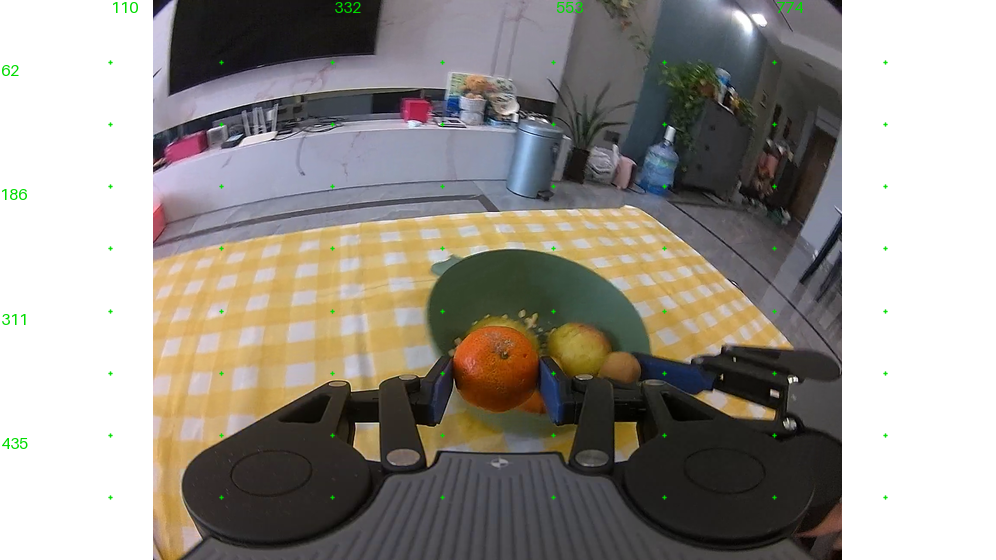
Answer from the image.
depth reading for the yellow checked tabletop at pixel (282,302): 31.8 cm.
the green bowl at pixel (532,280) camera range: 34.5 cm.
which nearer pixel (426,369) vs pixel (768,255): Pixel (426,369).
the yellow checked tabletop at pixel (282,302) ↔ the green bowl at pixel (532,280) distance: 29.3 cm.
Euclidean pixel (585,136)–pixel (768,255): 189.6 cm.
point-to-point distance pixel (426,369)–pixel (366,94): 171.1 cm.
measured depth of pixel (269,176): 119.7 cm.
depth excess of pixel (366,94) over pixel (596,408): 131.5 cm.
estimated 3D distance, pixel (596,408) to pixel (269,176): 169.5 cm.
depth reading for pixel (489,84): 158.4 cm.
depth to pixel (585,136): 190.3 cm.
